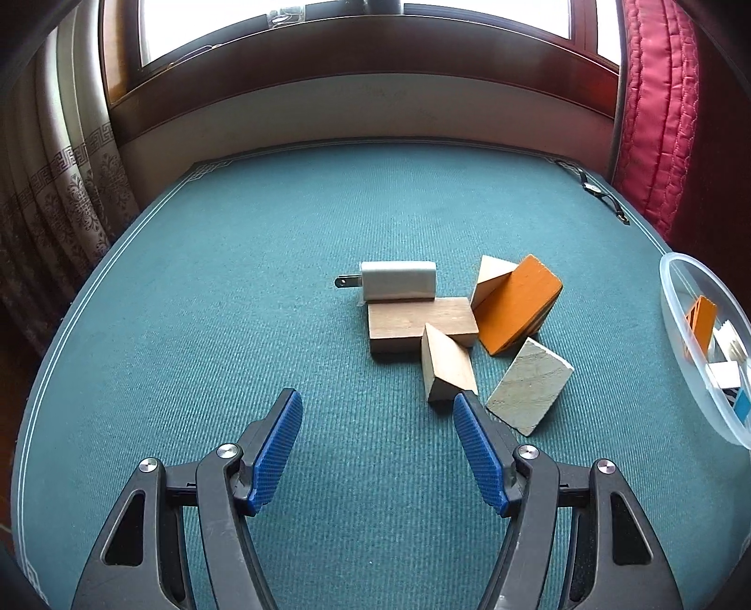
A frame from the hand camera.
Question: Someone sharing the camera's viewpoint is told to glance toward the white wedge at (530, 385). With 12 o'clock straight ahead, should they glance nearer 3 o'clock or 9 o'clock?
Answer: 3 o'clock.

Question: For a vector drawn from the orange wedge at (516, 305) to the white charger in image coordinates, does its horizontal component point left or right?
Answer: Left.

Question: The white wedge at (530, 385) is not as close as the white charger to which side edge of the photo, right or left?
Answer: Left.

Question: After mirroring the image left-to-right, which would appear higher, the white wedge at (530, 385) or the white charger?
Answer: The white charger.

